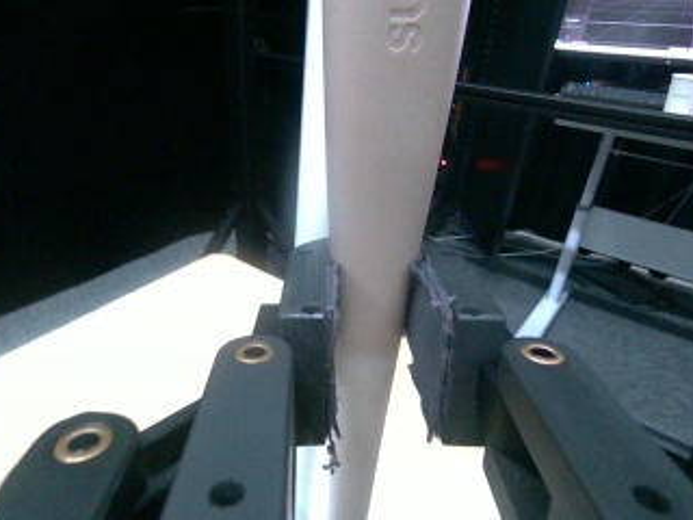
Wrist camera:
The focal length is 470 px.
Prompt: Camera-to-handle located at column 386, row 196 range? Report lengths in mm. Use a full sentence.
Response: The handle located at column 386, row 196 sits about 81 mm away.

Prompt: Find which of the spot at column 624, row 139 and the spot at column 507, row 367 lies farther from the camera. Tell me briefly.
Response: The spot at column 624, row 139 is further.

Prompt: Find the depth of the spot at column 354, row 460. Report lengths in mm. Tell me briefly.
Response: That's 133 mm.

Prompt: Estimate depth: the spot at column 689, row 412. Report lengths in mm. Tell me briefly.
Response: The spot at column 689, row 412 sits about 1304 mm away.

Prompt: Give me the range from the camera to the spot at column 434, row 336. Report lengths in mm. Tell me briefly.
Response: It's roughly 81 mm from the lens.

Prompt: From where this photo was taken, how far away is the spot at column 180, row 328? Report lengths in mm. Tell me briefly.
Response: I'd say 548 mm.

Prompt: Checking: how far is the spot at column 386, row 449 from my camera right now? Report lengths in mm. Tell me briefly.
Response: Its depth is about 425 mm.

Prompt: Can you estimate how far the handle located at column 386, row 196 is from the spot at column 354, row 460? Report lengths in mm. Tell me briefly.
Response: It comes to 85 mm.

